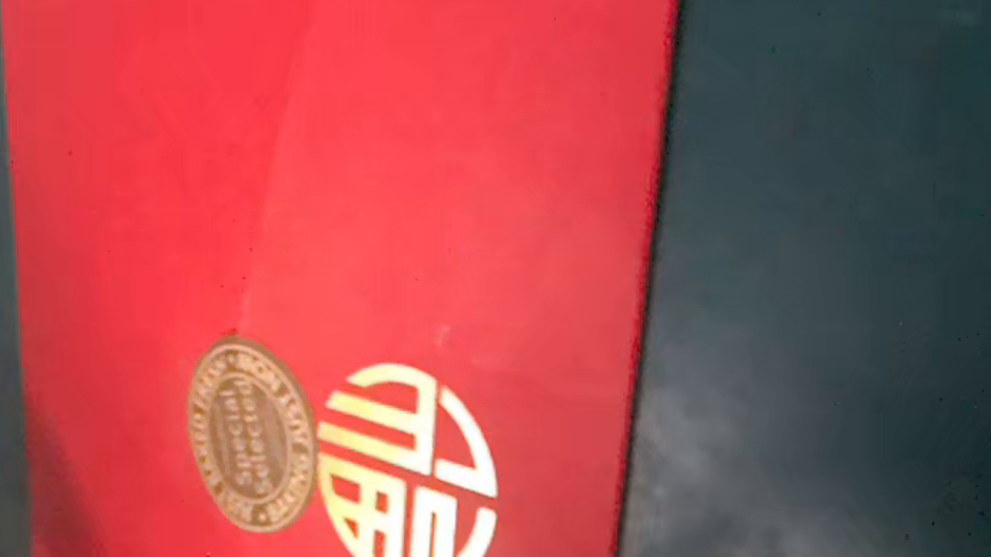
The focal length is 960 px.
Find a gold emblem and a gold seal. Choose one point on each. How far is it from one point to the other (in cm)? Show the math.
Gold emblem: at (411, 500), depth ≈ 11.3 cm
Gold seal: at (249, 417), depth ≈ 12.7 cm
Difference across the image ≈ 2.3 cm
Depth difference = 12.7 - 11.3 = 1.4 cm
Distance = √(difference across the image² + depth difference²) = √(2.3² + 1.4²) = 2.7 cm
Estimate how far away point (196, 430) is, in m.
0.134
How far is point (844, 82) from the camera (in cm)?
7.8
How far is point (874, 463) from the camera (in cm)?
8.2
